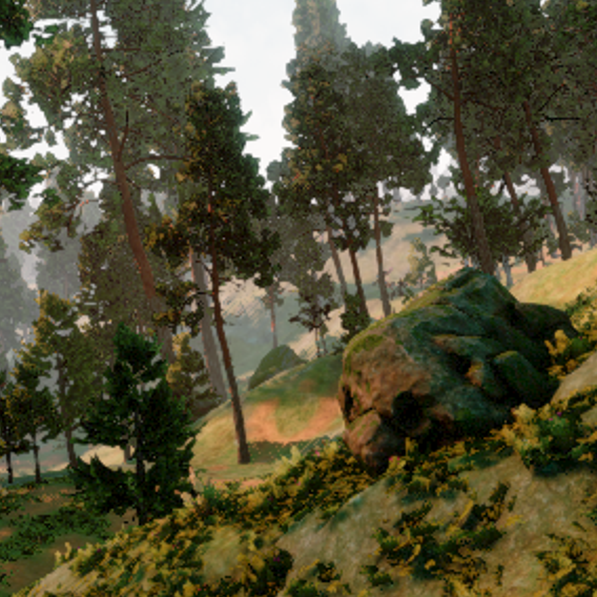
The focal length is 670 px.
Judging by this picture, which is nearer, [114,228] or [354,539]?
[354,539]

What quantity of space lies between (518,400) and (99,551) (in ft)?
24.4

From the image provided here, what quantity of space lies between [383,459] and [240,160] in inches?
1364

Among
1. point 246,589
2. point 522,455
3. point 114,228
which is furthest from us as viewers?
point 114,228

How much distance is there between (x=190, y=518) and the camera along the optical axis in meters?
11.9

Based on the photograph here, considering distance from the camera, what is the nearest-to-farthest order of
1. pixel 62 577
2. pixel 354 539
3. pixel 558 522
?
pixel 558 522
pixel 354 539
pixel 62 577

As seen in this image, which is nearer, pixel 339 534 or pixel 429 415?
pixel 339 534

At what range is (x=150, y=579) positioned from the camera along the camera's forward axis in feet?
34.0

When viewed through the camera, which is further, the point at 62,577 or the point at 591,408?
the point at 62,577

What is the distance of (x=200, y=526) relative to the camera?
11.2 meters

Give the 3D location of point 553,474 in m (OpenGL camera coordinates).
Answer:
(2.73, -1.81, -7.55)

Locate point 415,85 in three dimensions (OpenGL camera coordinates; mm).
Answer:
(10207, 18920, -57129)

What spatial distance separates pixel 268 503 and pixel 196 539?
3.99ft

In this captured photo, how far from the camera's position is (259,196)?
142 ft

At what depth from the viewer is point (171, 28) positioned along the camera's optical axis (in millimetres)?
63229

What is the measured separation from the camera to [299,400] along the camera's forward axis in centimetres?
4972

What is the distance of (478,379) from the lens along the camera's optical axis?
33.1 feet

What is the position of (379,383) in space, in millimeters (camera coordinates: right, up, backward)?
(1230, -1225, -10576)

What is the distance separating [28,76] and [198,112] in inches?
951

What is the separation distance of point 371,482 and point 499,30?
4978cm

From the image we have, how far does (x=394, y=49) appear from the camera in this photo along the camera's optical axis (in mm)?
54399

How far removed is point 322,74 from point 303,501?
49084 mm

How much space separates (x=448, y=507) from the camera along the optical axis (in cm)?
818
